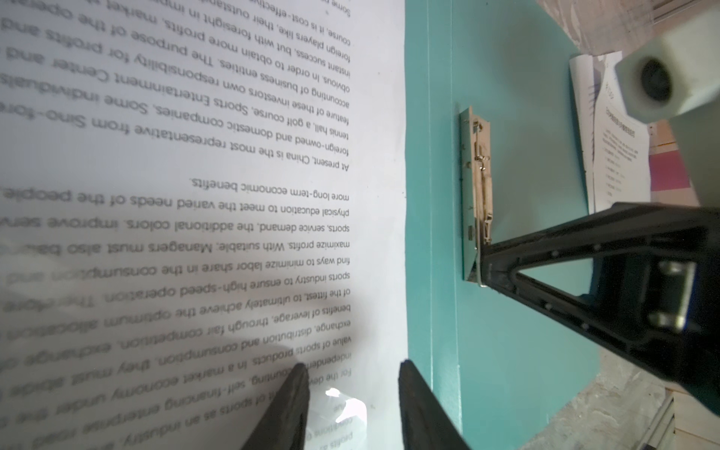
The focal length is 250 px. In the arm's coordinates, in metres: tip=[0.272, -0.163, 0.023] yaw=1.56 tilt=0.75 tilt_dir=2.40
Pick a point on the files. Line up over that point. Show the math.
Files: pixel (194, 194)
Where the gripper would land: (334, 365)
Offset right in the picture ~ -0.051 m
Offset up in the picture ~ 0.061 m
Picture right, in the arm's axes = (cos(yaw), sin(yaw)) = (cos(1.56), sin(1.56)) = (0.011, 1.000)
Picture up, in the arm's axes = (-sin(yaw), cos(yaw)) = (-1.000, 0.011)
Move = offset right * picture right + offset up * picture up = -0.051 * (0.011, 1.000) + 0.061 * (-1.000, 0.011) = (-0.062, -0.050) m
Goal = tip + move = (0.272, -0.163) + (-0.062, -0.050) = (0.210, -0.213) m
Length of the move = sqrt((-0.062)**2 + (-0.050)**2) = 0.080 m
Lined up before moving (within 0.02 m)? 0.080 >= 0.02, so no
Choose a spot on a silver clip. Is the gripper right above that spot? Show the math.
Silver clip: pixel (477, 194)
Where the gripper would land: (334, 365)
Offset right in the picture ~ 0.089 m
Offset up in the picture ~ 0.075 m
Picture right, in the arm's axes = (cos(yaw), sin(yaw)) = (cos(1.56), sin(1.56)) = (0.011, 1.000)
Picture up, in the arm's axes = (-sin(yaw), cos(yaw)) = (-1.000, 0.011)
Move = offset right * picture right + offset up * picture up = 0.089 * (0.011, 1.000) + 0.075 * (-1.000, 0.011) = (-0.074, 0.090) m
Goal = tip + move = (0.272, -0.163) + (-0.074, 0.090) = (0.198, -0.073) m
Length of the move = sqrt((-0.074)**2 + 0.090**2) = 0.117 m
Lined up (within 0.02 m)? 0.117 >= 0.02, so no
